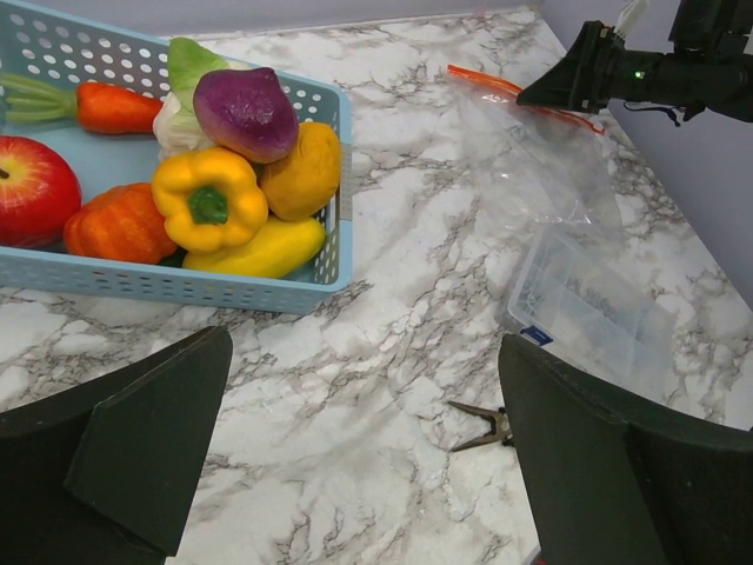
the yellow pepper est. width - 0.065 m
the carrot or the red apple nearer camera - The red apple
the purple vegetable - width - 0.068 m
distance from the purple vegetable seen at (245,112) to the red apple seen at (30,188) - 0.159 m
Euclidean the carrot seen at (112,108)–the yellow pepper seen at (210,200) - 0.166 m
